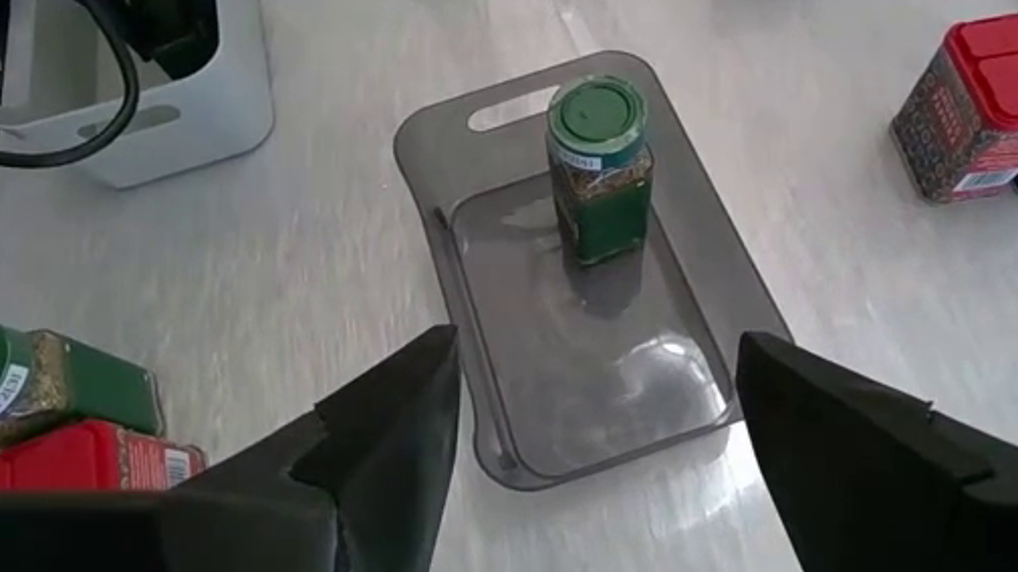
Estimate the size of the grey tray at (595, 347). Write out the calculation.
Physical size ~ 20.5 cm
Edges: (526, 75), (651, 449)
Apparent size = sqrt((651 - 526)**2 + (449 - 75)**2) = 394 px
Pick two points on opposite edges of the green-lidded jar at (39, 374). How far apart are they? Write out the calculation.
Physical size ~ 4.7 cm
Edges: (28, 435), (47, 330)
Apparent size = sqrt((47 - 28)**2 + (435 - 330)**2) = 107 px
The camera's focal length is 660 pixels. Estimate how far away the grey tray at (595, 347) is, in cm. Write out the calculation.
Distance = focal length * physical size / apparent size = 660 * 20.5 / 394 = 34.3 cm
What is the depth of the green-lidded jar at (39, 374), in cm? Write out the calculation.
Distance = focal length * physical size / apparent size = 660 * 4.7 / 107 = 29.0 cm
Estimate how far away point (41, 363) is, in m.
0.291
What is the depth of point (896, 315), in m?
0.352
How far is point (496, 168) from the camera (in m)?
0.392
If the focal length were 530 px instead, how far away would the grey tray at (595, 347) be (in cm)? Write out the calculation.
Distance = focal length * physical size / apparent size = 530 * 20.5 / 394 = 27.6 cm
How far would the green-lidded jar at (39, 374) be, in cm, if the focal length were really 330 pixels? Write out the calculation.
Distance = focal length * physical size / apparent size = 330 * 4.7 / 107 = 14.5 cm
